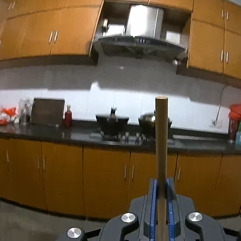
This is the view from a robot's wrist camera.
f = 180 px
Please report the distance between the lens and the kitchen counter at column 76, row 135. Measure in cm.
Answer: 151.0cm or so.
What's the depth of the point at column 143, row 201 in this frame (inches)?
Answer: Depth: 3.3in.
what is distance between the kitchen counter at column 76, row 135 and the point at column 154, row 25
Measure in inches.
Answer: Roughly 50.0in.
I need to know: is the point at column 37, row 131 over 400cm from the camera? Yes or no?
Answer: no
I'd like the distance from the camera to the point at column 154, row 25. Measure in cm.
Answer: 155.2cm from the camera.
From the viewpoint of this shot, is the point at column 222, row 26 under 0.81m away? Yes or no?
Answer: no
